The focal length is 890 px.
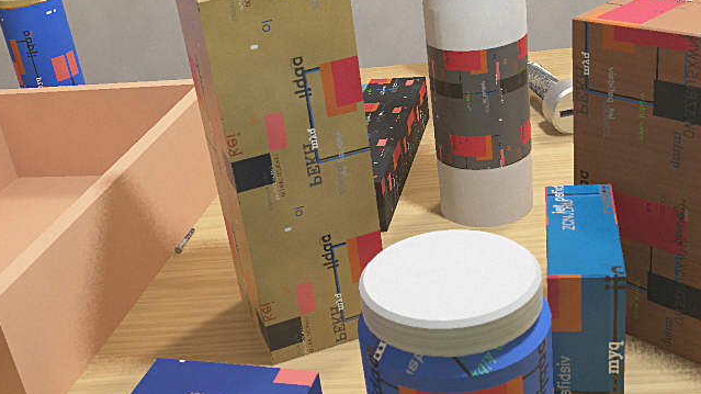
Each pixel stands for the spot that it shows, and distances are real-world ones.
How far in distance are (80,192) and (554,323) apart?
445mm

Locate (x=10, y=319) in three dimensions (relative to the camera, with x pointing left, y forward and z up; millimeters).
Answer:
(160, 417, -58)

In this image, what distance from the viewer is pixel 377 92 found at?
70.2cm

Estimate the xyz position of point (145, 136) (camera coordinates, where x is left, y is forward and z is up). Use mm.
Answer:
(131, 572, 39)

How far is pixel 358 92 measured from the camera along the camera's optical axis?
41.7 cm

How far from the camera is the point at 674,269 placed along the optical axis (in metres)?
0.407

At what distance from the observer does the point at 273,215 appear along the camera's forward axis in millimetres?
427

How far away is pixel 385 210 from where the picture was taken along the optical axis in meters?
0.568

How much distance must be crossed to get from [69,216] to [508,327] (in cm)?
27.4

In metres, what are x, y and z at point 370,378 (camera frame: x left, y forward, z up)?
(-0.007, 0.323, -0.066)

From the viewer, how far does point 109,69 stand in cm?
109.5

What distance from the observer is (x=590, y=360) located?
358 mm

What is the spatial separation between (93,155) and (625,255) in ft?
1.443

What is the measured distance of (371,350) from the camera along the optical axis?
315 mm

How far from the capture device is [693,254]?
396mm
